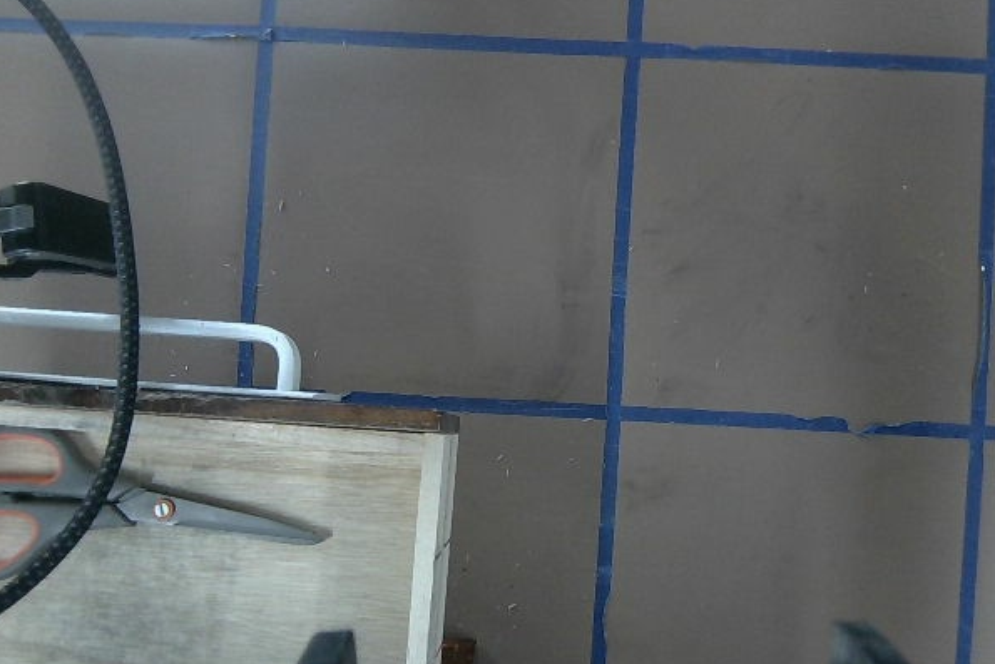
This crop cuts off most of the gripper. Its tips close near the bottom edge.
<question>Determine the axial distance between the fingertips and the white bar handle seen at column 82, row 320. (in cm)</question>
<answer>21.3 centimeters.</answer>
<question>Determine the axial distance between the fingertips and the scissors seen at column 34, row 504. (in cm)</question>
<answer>22.3 centimeters.</answer>
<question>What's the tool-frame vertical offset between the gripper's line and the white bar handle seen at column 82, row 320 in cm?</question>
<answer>Up by 5.7 centimeters.</answer>
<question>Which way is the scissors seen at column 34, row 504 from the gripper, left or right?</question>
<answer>Left.</answer>
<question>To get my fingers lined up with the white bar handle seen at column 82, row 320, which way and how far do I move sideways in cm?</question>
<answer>Left by 22.7 centimeters.</answer>
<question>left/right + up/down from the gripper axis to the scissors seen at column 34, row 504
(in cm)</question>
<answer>Left by 26.3 centimeters, then down by 3.6 centimeters.</answer>
